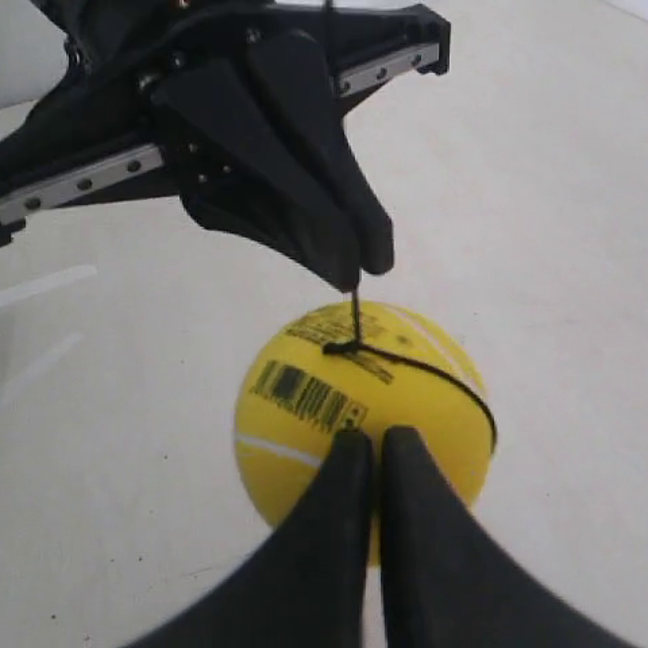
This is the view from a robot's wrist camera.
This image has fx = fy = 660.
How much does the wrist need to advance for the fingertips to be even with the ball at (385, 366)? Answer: 0.6 cm
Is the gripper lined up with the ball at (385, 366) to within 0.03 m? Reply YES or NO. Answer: YES
